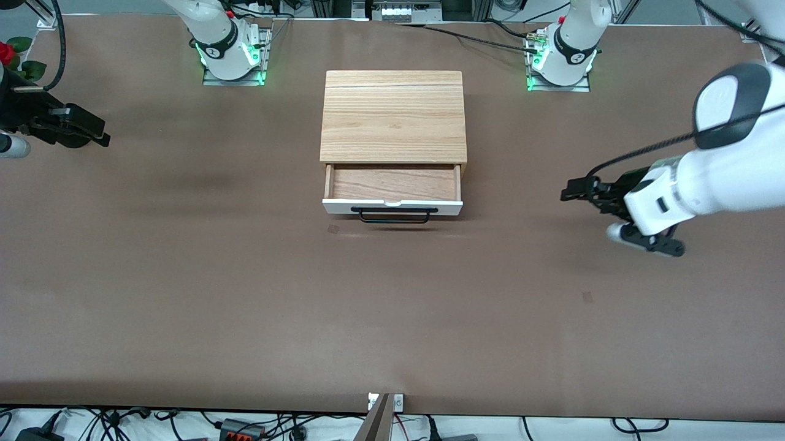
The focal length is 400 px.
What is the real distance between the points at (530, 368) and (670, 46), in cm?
114.4
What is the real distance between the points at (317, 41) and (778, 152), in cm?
122.5
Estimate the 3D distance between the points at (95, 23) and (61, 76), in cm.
21.9
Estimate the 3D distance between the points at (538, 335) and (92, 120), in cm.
102.9
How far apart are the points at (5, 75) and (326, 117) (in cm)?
57.0
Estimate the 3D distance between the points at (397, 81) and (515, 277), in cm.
59.6
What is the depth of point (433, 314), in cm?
103.5
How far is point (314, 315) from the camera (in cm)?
103.3
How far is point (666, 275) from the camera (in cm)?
106.3
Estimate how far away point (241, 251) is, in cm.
109.0
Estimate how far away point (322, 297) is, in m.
1.05
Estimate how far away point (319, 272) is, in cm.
107.1
